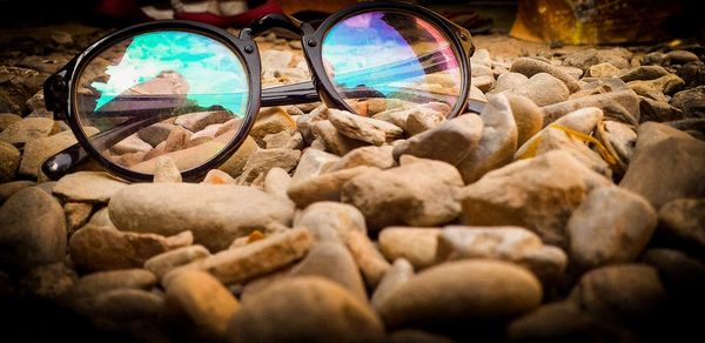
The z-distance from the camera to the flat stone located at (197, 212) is 17 centimetres.
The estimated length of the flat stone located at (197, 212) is 5 centimetres.
